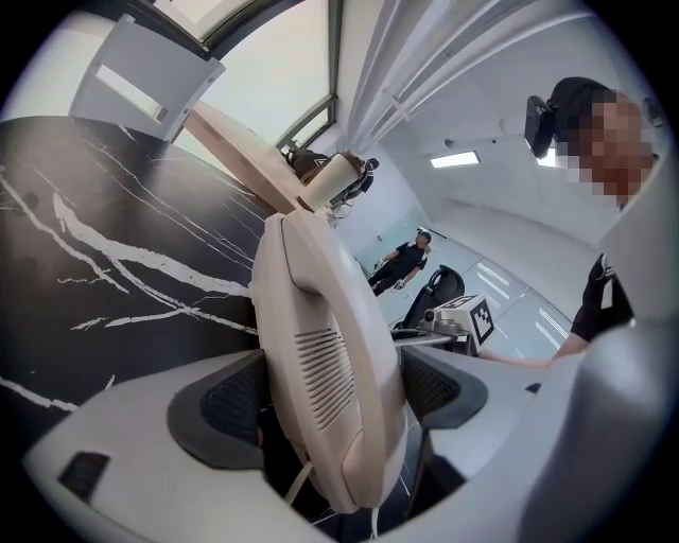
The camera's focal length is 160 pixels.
Prompt: I need the actual distance from the surface at <440, 241> to the handset at <368, 371>, not the on-screen one. Round it. If something is missing from the image, reply "missing".
Response: Around 423 cm

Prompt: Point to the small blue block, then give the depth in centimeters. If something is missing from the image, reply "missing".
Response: missing

